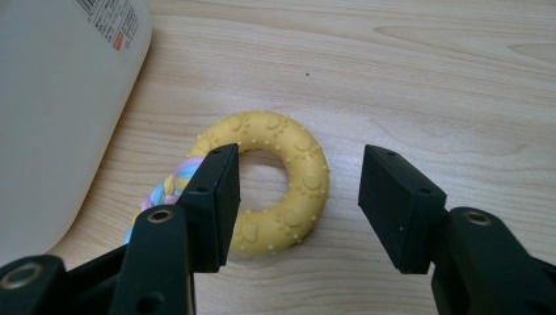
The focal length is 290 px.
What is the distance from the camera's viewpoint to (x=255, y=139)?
137 millimetres

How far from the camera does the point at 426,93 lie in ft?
0.513

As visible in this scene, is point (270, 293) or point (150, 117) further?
point (150, 117)

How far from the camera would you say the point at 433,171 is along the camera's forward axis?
142 mm

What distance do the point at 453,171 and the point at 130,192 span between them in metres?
0.168

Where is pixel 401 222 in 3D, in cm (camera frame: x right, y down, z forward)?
(3.4, 1.8, 7.7)

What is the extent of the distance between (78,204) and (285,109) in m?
0.117

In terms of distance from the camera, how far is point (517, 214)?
0.133 metres

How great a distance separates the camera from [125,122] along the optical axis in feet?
0.548

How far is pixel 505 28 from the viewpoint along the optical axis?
16.6 centimetres

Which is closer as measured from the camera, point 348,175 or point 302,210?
point 302,210

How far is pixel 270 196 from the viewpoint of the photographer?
14.6 cm

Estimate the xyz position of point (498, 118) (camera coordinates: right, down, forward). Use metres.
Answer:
(0.116, -0.020, 0.148)

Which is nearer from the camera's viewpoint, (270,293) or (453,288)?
(453,288)

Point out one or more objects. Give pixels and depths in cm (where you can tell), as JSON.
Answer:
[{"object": "white bin", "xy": [53, 124], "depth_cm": 11.5}, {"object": "braided rope", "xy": [167, 190]}, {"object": "white sticker", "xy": [112, 22], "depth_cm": 13.5}]

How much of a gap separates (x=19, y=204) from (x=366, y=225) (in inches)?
5.77

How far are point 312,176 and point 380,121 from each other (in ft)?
0.185

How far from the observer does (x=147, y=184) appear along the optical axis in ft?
0.504
